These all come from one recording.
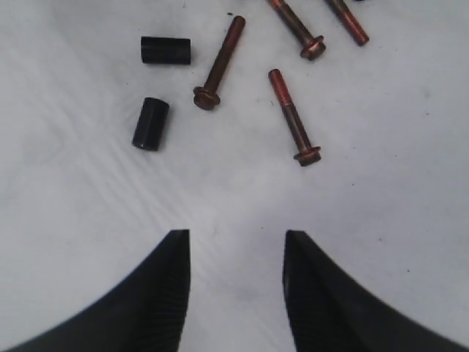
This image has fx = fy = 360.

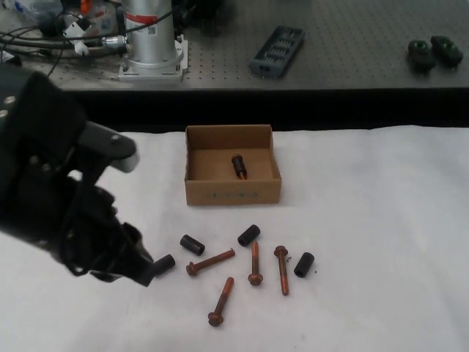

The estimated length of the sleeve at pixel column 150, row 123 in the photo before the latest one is 3.5 centimetres.
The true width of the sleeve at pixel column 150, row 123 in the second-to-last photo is 1.8 centimetres.
